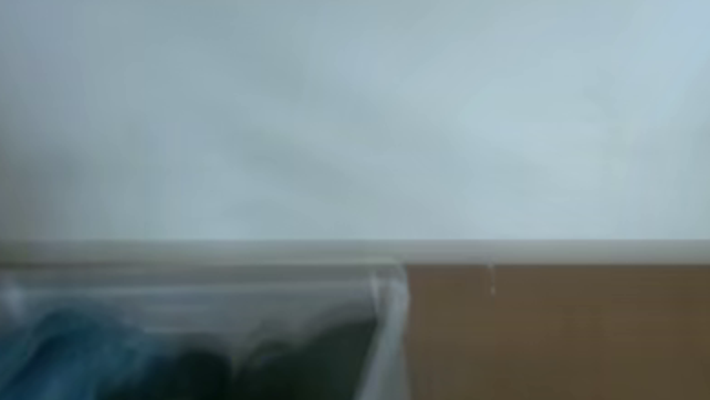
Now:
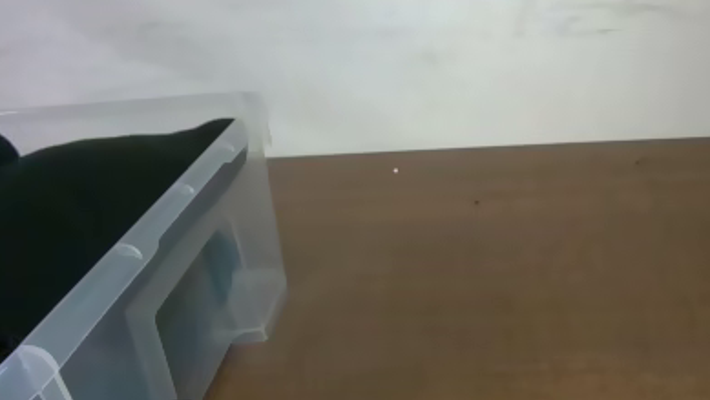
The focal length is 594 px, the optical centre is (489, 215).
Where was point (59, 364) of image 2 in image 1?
out of view
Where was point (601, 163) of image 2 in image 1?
[676, 274]
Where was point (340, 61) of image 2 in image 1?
[442, 172]
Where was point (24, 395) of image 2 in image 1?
out of view
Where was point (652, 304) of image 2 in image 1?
out of view
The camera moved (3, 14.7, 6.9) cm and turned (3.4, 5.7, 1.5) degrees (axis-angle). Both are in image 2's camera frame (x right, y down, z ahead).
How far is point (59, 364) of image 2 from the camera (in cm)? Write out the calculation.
In image 1: out of view, so can't triangulate
Estimated depth ≈ 17.8 cm
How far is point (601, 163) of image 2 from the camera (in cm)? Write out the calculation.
In image 1: (676, 274)
Lens distortion: small
Corrected for the turn = (676, 274) rotated by (-3.4, -5.7, -1.5) degrees = (616, 304)
Shift in y = 304 - 163 = 141 px
Pixels from centre = 304 - 215 = 89 px
Depth = (focal length * move down - pixels from centre * move ahead) / shift = (594 * 14.7 - 89 * 6.9) / 141 = (8731.8 - 614.1) / 141 = 8117.7 / 141 = 57.6 cm
